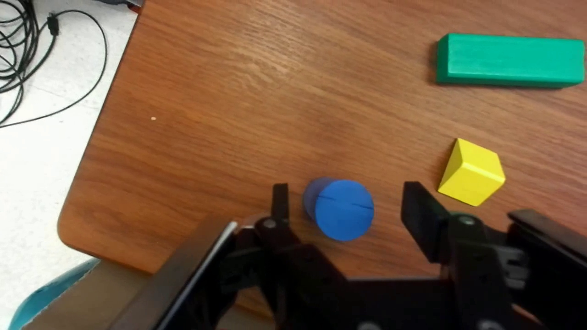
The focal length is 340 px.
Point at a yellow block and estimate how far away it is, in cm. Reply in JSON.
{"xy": [473, 177], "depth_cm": 20.8}
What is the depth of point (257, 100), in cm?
22.3
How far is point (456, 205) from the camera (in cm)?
22.4
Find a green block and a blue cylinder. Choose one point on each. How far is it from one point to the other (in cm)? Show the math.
Green block: pixel (482, 60), depth ≈ 21.6 cm
Blue cylinder: pixel (337, 200), depth ≈ 16.1 cm
Gap across the image ≈ 13.1 cm
Depth gap = 21.6 - 16.1 = 5.5 cm
Distance = √(gap across the image² + depth gap²) = √(13.1² + 5.5²) = 14.2 cm
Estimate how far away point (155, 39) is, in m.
0.221
